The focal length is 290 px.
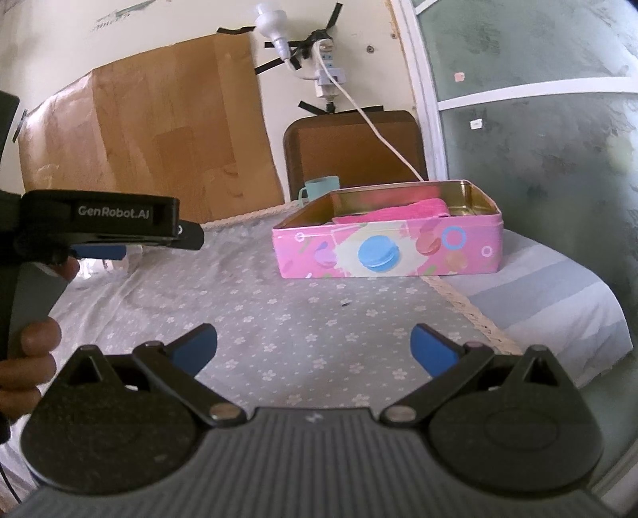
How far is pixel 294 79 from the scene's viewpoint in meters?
0.624

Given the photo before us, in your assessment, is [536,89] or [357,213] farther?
[357,213]

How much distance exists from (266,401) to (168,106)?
66.3 cm

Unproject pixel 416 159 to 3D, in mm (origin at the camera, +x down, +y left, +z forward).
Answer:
(-253, -273, 723)

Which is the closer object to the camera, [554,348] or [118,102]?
[554,348]

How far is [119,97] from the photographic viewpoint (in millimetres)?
525

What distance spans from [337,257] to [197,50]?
60.4cm

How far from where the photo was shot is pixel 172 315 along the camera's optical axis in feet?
1.133

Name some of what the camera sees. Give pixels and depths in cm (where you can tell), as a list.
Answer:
- pink macaron-print tin [382,253]: 33.7 cm
- folded pink cloth [394,211]

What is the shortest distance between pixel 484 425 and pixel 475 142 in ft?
2.140

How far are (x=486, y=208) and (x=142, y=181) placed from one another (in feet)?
2.366

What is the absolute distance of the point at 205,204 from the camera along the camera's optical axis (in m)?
0.675

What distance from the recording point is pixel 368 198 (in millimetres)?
613

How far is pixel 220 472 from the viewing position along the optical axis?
0.126ft

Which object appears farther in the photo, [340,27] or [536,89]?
[340,27]

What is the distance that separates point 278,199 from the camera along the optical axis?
707 millimetres

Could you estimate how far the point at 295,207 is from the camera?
70.5cm

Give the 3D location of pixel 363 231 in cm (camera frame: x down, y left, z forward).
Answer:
(-2.8, -5.7, 33.6)
